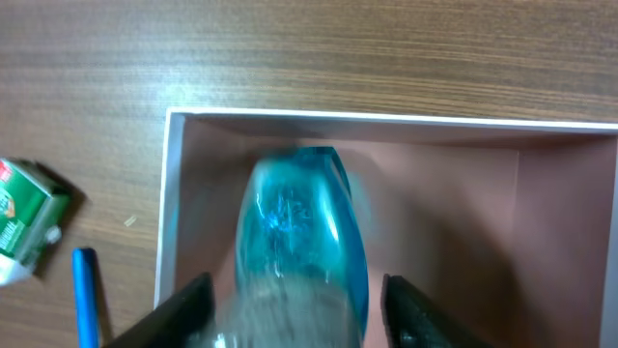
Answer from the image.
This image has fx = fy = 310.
The side of the gripper that the green soap carton seen at <33, 196> is on is the left.
For the fingertips to be even with the container seen at <484, 199>, the arm must advance 0.110 m.
Relative to the gripper, the container seen at <484, 199> is on the right.
